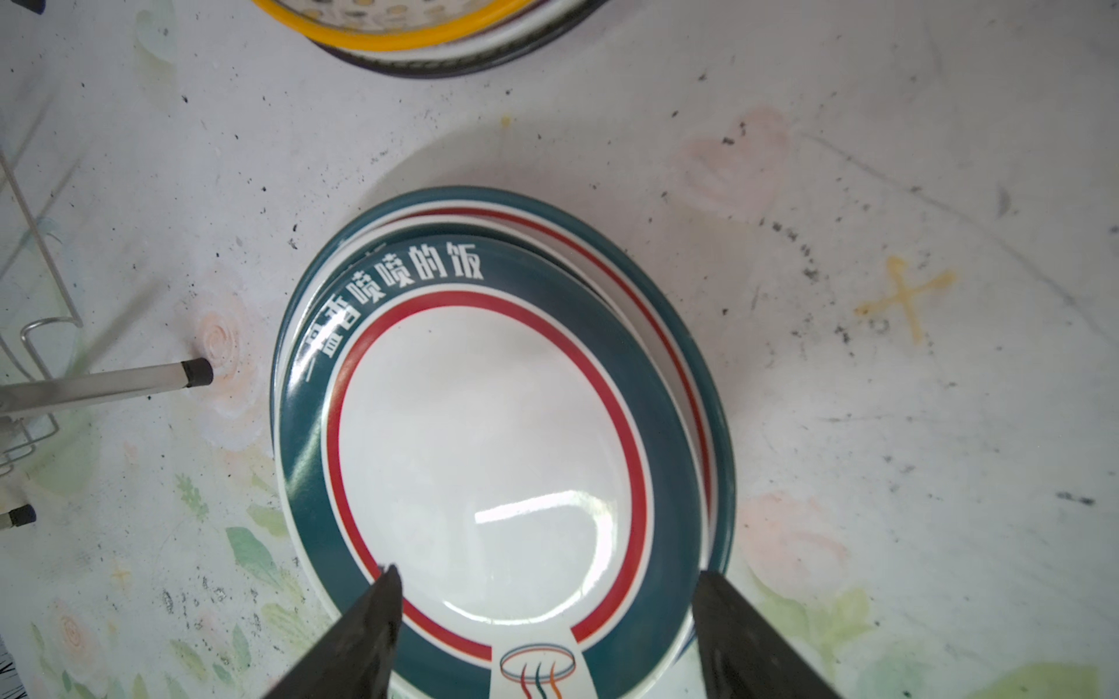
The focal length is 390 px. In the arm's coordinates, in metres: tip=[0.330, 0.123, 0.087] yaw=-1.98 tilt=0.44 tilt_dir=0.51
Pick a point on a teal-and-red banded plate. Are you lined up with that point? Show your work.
Teal-and-red banded plate: pixel (484, 449)
Where the gripper would land: (597, 485)
Gap right in the picture ≈ -0.050 m
Gap up in the picture ≈ 0.005 m
Picture right, in the arm's axes = (cos(yaw), sin(yaw)) = (cos(-1.98), sin(-1.98)) = (-0.398, -0.917)
Picture up, in the arm's axes = (-sin(yaw), cos(yaw)) = (0.917, -0.398)
Move = gap right × picture right + gap up × picture up = -0.050 × (-0.398, -0.917) + 0.005 × (0.917, -0.398) = (0.024, 0.044) m
New position = tip + move = (0.330, 0.123) + (0.024, 0.044) = (0.354, 0.167) m
Distance to move = √(0.024² + 0.044²) = 0.050 m
Lined up (within 0.02 m)? 0.050 ≥ 0.02, so no
